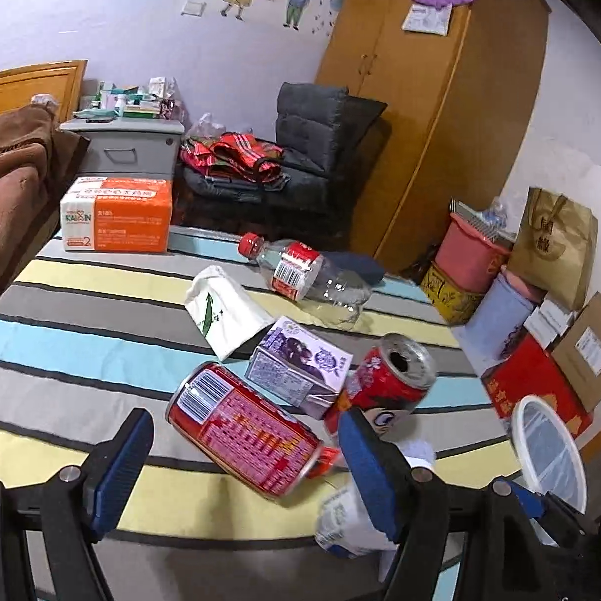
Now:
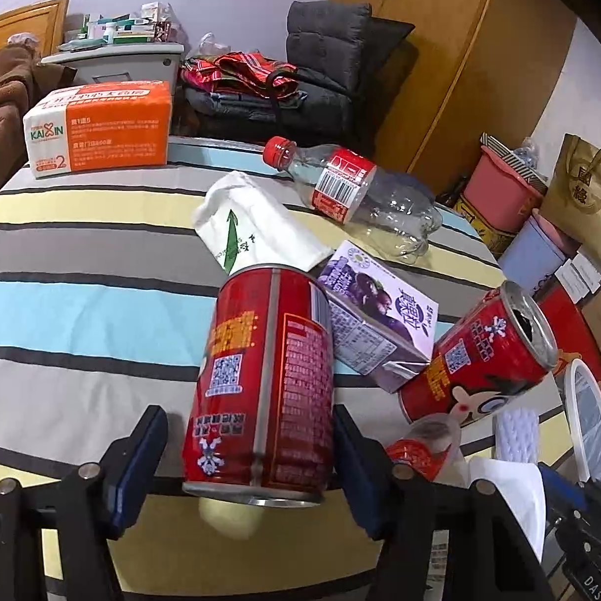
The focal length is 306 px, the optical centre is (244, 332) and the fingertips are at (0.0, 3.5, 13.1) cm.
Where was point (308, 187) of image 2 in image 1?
[271, 272]
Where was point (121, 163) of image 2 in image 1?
[132, 249]
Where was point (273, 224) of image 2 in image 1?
[236, 304]
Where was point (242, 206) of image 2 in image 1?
[216, 290]
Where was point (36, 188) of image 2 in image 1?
[66, 259]
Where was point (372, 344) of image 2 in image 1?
[297, 384]
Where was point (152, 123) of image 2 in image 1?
[157, 220]
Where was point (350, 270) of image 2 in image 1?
[282, 336]
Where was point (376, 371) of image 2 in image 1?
[304, 403]
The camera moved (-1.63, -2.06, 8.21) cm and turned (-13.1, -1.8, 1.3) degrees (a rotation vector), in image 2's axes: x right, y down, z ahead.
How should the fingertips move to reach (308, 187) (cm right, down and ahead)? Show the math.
Same point in image 1: (271, 272)
Lens distortion: too large to triangulate
Depth ≈ 21.9 cm
Right of the camera ≈ 5.1 cm
Down from the camera ≈ -11.5 cm
From the fingertips = (right, down, depth) − fingertips = (5.1, -11.5, 21.9) − (0.0, 3.5, 13.1) = (5.1, -15.0, 8.8) cm
Between the fingers? no
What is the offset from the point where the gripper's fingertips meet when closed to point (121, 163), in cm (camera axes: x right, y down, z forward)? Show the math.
Same point in image 1: (132, 249)
Lens distortion: too large to triangulate
Depth ≈ 21.8 cm
Right of the camera ≈ -10.5 cm
Down from the camera ≈ -14.4 cm
From the fingertips = (right, down, depth) − fingertips = (-10.5, -14.4, 21.8) − (0.0, 3.5, 13.1) = (-10.5, -17.9, 8.7) cm
Between the fingers? no
